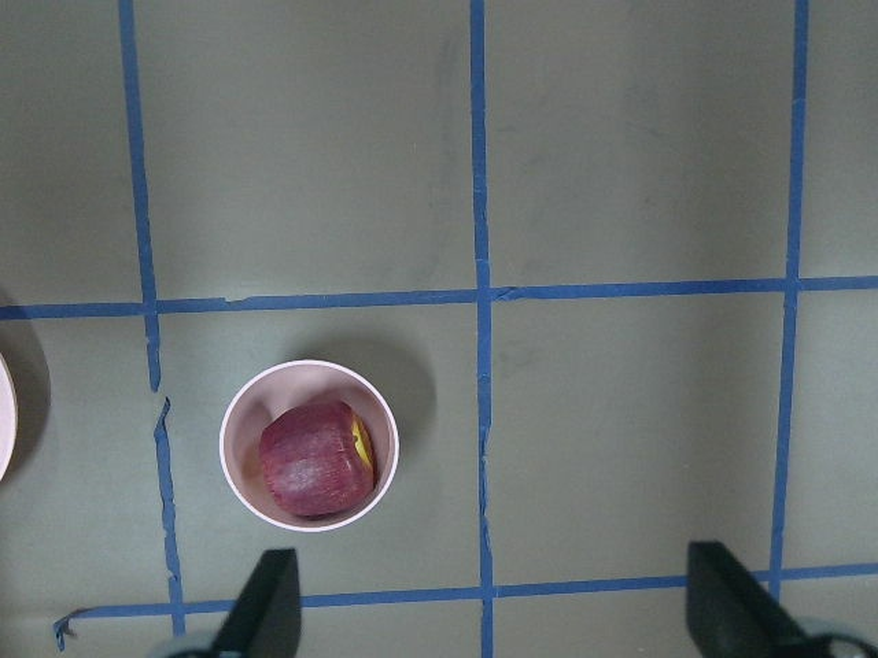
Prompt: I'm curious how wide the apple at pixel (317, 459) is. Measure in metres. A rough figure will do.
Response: 0.08 m

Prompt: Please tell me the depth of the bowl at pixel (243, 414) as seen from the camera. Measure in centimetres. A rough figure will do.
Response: 44 cm

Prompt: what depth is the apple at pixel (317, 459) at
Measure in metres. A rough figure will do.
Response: 0.42 m

